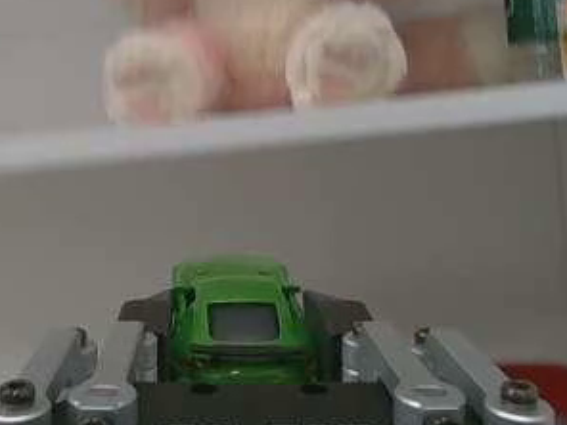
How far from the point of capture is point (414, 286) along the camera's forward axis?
0.675 meters

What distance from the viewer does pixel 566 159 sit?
640 mm

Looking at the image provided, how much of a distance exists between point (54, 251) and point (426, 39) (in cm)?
37.9

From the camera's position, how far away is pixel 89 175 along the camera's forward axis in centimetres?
67.5

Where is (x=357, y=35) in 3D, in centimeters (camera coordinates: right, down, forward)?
(4.2, -10.3, 43.4)

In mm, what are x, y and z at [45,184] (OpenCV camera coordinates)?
(-221, -26, 677)

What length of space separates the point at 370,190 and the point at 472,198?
0.283 feet

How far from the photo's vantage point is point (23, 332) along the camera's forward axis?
0.695 meters

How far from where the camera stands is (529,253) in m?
0.669

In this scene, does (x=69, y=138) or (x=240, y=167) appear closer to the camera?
(x=69, y=138)

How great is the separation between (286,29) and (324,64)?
0.080 metres

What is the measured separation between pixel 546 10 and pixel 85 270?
442 mm

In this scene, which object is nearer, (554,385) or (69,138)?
(69,138)

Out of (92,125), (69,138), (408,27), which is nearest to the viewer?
(69,138)

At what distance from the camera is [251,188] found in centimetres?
67.0

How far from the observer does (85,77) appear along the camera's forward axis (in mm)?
662

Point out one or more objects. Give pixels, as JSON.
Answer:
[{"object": "car", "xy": [236, 320]}]

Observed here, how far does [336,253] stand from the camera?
67.5 centimetres
